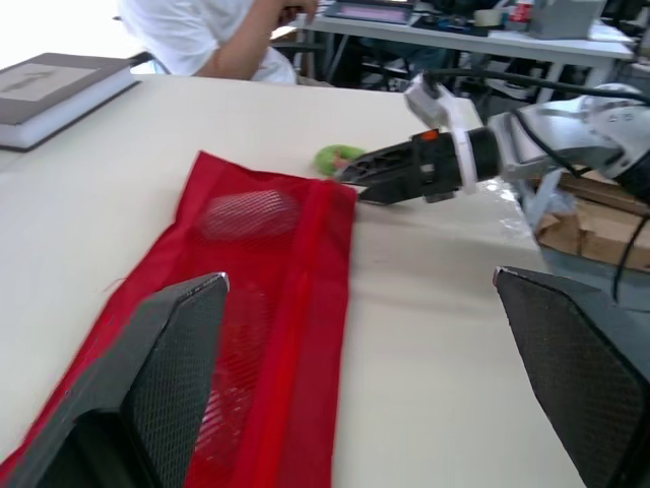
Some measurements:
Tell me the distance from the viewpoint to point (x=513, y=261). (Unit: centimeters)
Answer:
Estimated at 36.0 centimeters.
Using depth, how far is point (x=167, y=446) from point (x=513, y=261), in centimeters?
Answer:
Best guess: 35.3 centimeters.
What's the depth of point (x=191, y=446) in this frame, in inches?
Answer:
3.0 inches or so.
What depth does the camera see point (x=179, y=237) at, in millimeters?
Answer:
Approximately 347 millimeters.
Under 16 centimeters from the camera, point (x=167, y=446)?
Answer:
Yes
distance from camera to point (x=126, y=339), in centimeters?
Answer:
I'd estimate 6.7 centimeters.
